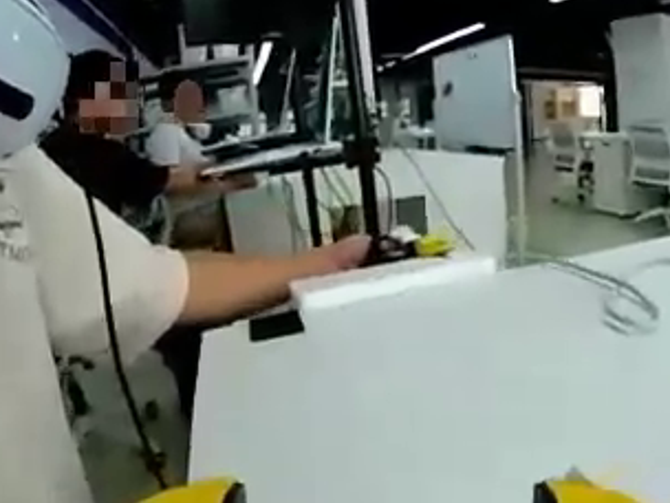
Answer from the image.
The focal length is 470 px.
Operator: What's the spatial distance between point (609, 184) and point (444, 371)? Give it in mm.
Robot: 4092
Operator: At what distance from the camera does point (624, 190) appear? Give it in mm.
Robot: 3424
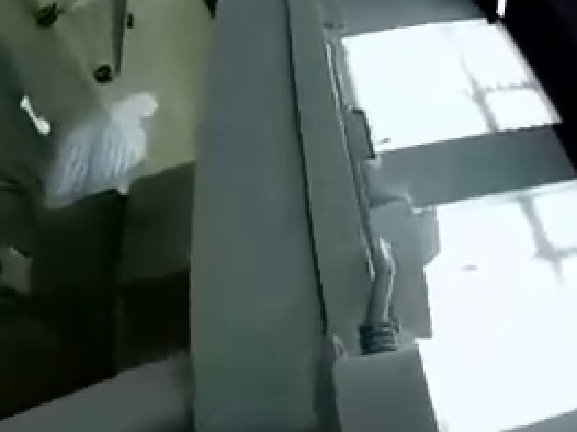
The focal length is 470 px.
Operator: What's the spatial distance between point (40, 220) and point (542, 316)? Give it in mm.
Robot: 2946
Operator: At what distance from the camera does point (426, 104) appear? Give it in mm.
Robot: 3914
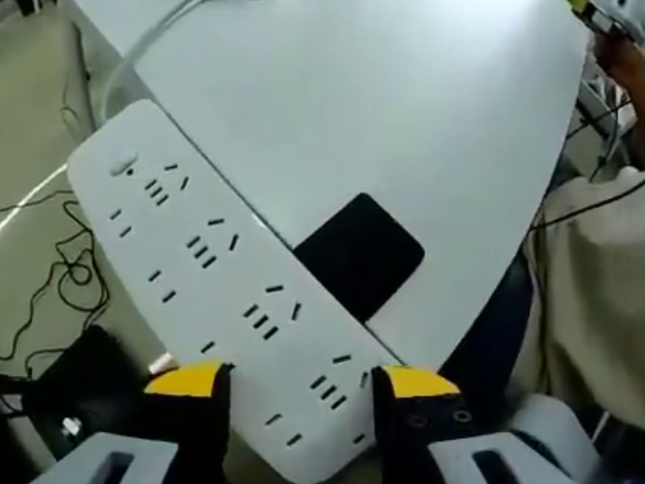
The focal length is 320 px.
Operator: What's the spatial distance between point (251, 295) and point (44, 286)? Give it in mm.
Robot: 1076
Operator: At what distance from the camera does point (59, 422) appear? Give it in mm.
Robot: 559
